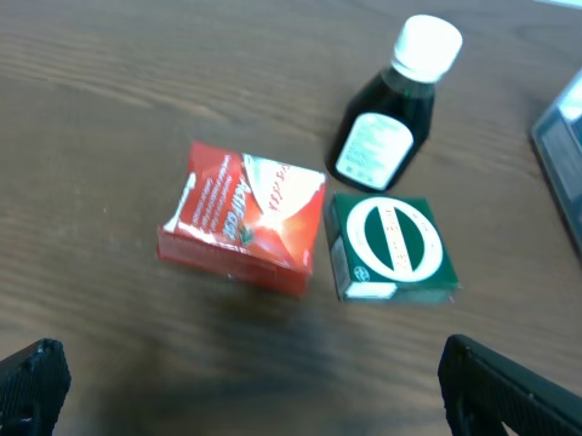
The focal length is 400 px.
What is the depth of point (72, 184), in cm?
25.2
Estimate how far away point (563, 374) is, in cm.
21.9
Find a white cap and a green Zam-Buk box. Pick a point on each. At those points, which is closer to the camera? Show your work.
White cap: at (428, 44), depth: about 19.8 cm
Green Zam-Buk box: at (391, 260), depth: about 22.0 cm
Comparison: 19.8 < 22.0
Closer: white cap
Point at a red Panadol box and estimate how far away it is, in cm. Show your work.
Location: (243, 228)
Opposite edges: (180, 198), (314, 236)
Apparent size = sqrt((314 - 180)^2 + (236 - 198)^2) = 139 px
True size: about 7.7 cm
Distance = focal length * true size / apparent size = 400 * 7.7 / 139 = 22.2 cm
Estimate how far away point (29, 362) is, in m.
0.085
